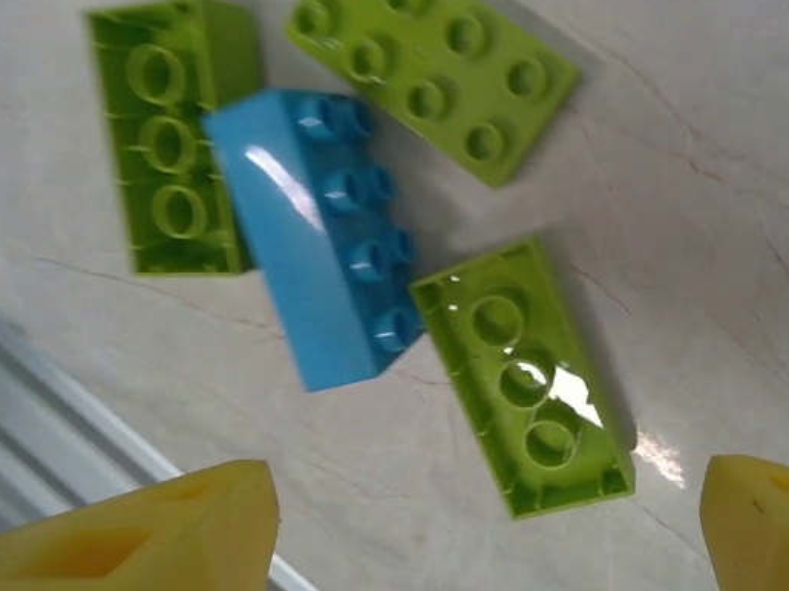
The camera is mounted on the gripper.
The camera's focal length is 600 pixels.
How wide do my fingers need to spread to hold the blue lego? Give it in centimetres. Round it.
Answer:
I'd say 3 cm.
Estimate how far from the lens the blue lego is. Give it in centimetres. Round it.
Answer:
Approximately 12 cm.
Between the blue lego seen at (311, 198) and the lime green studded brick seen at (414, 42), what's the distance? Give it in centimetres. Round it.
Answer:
Approximately 4 cm.
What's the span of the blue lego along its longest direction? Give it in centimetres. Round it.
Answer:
around 6 cm
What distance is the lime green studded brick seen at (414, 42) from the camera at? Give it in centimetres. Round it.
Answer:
Its depth is about 13 cm.
